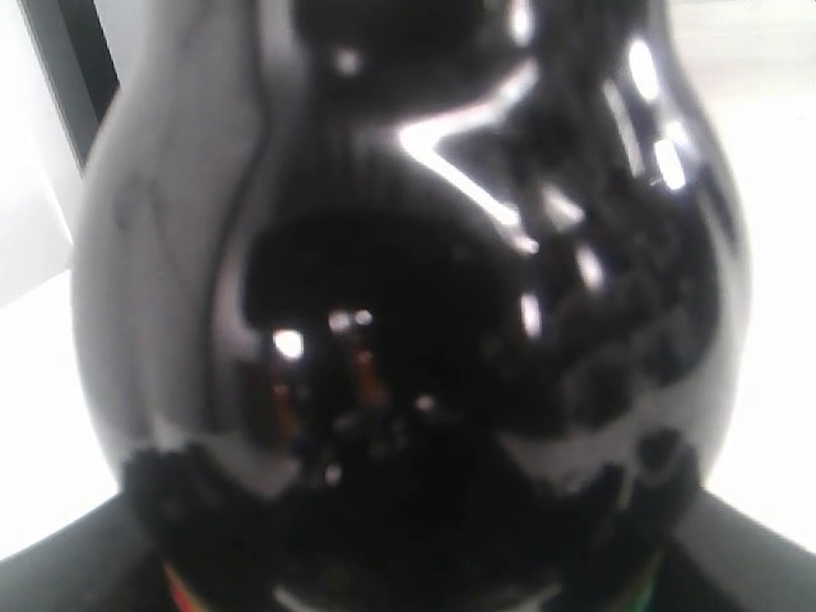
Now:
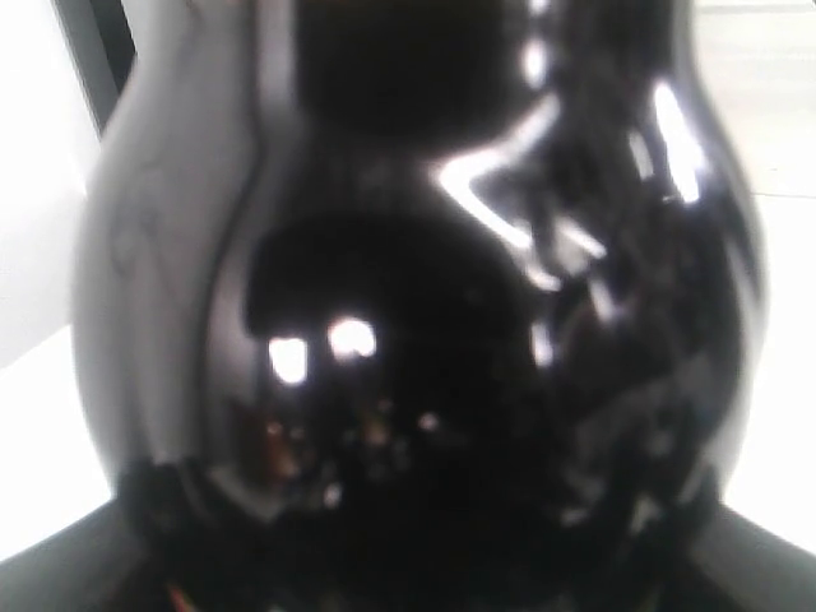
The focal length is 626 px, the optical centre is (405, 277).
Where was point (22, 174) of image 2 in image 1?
out of view
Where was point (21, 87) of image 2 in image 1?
out of view
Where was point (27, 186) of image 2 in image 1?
out of view
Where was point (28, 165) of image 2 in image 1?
out of view
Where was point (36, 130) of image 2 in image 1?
out of view
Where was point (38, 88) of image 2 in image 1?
out of view
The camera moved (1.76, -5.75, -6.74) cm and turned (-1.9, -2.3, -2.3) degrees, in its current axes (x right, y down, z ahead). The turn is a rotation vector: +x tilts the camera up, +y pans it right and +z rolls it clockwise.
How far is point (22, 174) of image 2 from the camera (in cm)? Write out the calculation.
Match in image 1: out of view, so can't triangulate
Depth ≈ 85.5 cm
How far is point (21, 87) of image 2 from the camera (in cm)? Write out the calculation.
Match in image 1: out of view, so can't triangulate
Depth ≈ 82.9 cm
